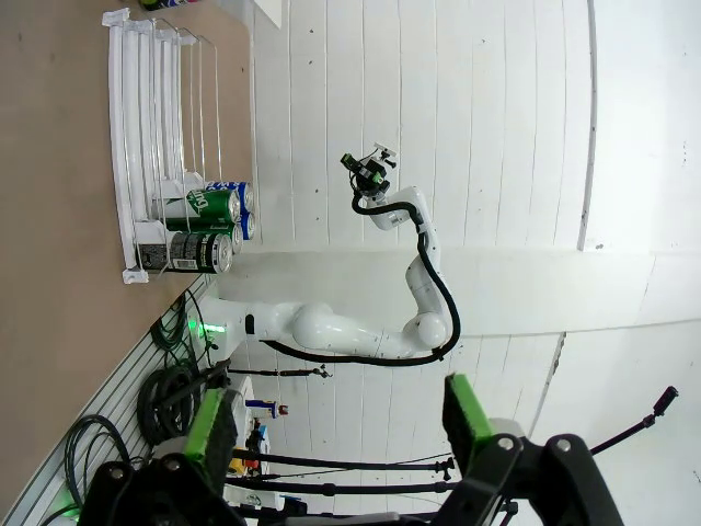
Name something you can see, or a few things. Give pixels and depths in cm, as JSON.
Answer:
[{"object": "white rack", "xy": [142, 132], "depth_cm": 51.7}, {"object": "table", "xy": [54, 219], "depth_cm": 35.0}]

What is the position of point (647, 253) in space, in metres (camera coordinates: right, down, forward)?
(2.068, -0.097, 2.185)

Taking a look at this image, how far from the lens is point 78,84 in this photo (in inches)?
14.03

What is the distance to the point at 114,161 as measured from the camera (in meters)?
0.455

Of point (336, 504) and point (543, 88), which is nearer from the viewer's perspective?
point (543, 88)

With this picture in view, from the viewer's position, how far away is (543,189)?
6.939 ft

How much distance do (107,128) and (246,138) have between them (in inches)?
26.06

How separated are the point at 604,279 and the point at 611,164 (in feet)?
2.493

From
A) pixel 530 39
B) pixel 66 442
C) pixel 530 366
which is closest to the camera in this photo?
pixel 66 442

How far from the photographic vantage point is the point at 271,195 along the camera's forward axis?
2131 millimetres

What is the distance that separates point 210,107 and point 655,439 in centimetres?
423.5

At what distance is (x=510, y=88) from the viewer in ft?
6.331

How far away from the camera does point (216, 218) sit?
56.4 centimetres

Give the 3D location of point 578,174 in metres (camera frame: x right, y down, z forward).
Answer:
(1.397, -0.562, 2.077)

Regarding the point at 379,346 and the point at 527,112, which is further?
the point at 527,112

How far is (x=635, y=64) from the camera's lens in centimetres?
177.8

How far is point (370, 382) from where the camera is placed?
2603 millimetres

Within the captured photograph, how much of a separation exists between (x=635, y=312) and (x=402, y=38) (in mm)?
2409
